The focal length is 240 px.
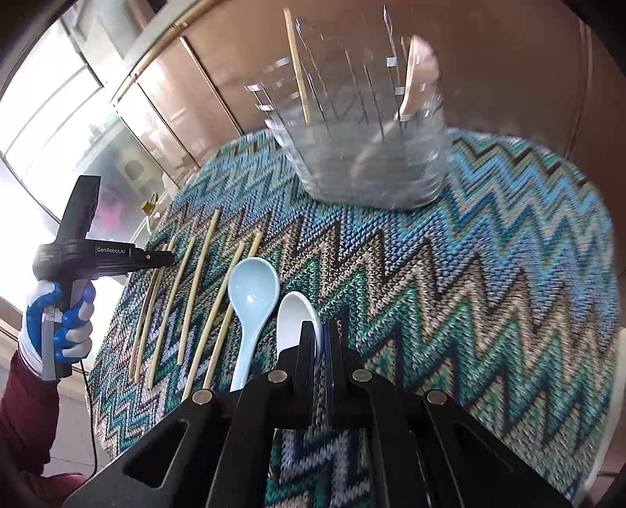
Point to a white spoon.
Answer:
(294, 321)

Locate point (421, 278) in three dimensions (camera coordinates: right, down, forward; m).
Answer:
(0.075, 0.009, 0.164)

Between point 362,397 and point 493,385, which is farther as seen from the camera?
point 493,385

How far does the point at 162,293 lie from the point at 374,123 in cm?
28.6

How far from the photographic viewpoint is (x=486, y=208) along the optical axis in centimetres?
16.5

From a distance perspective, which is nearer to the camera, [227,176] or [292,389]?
[292,389]

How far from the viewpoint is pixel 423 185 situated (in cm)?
16.0

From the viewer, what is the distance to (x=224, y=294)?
0.215 metres

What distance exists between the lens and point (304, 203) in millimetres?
240

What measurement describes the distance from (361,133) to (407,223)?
8.5cm

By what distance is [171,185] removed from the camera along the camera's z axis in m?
0.804

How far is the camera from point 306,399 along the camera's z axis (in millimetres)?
71

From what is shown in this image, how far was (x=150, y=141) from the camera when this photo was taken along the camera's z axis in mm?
562

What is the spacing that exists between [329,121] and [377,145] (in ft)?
0.133

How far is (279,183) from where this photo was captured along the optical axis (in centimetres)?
27.0

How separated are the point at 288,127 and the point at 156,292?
249mm

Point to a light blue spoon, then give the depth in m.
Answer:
(253, 289), 0.200 m

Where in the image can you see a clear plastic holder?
(360, 156)

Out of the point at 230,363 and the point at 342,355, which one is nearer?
the point at 342,355

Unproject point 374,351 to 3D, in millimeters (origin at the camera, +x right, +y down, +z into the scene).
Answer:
(37, 57, 152)
